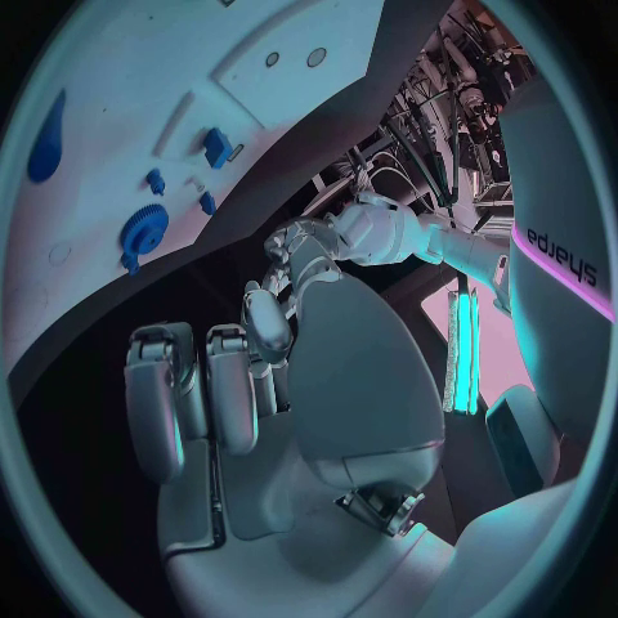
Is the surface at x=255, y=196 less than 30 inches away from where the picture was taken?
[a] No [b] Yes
[b] Yes
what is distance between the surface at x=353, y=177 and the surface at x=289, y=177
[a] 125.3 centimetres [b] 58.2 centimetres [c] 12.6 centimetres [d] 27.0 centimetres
[a] 125.3 centimetres
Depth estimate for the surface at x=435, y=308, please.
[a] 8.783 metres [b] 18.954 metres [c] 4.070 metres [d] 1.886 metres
[d] 1.886 metres
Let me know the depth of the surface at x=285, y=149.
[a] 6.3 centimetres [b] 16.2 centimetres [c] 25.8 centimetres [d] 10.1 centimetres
[c] 25.8 centimetres
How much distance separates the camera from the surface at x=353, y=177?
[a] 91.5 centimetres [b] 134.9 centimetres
[b] 134.9 centimetres
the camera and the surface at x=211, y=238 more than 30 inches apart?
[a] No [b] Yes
[a] No
